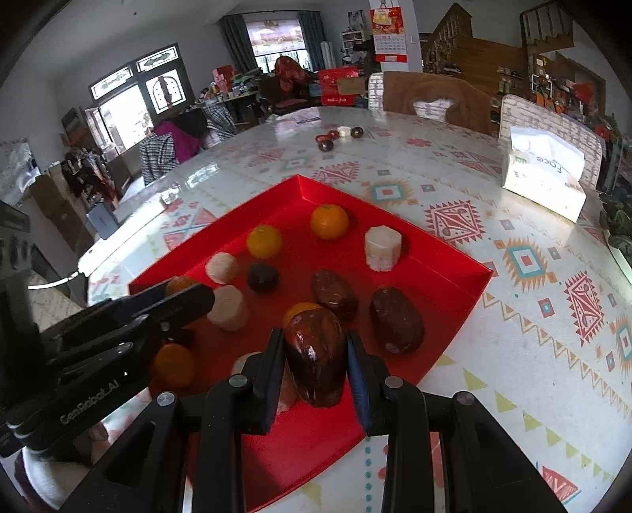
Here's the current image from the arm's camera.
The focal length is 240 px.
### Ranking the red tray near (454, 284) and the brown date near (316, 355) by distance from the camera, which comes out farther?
the red tray

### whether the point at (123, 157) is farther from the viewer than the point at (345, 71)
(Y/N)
Y

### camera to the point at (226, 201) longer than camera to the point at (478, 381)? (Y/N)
Y

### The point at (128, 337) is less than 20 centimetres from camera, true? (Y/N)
Y

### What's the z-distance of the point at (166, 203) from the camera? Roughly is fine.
around 40 centimetres

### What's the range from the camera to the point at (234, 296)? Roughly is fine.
around 17 centimetres

